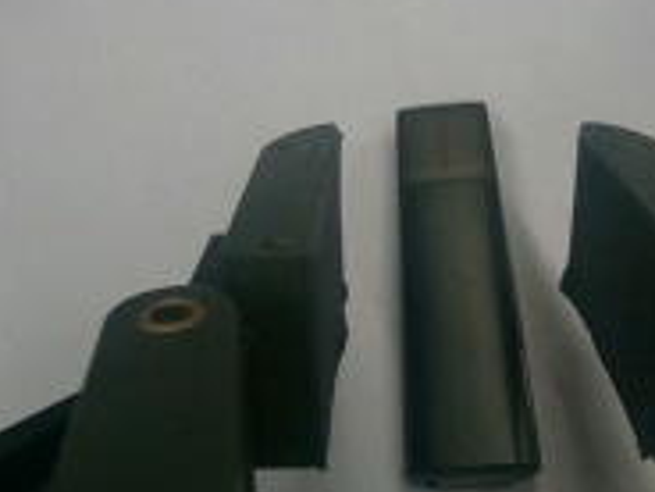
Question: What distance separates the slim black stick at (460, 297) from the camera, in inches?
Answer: Around 4.2 in.

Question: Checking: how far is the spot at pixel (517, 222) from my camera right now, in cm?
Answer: Estimated at 12.1 cm.

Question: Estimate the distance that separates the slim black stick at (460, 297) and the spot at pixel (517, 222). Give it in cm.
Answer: The distance is about 2.2 cm.

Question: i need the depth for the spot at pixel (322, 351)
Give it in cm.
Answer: 7.8 cm from the camera.

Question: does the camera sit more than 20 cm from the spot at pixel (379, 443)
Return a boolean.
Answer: false

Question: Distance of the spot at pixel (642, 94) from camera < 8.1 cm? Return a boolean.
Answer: false

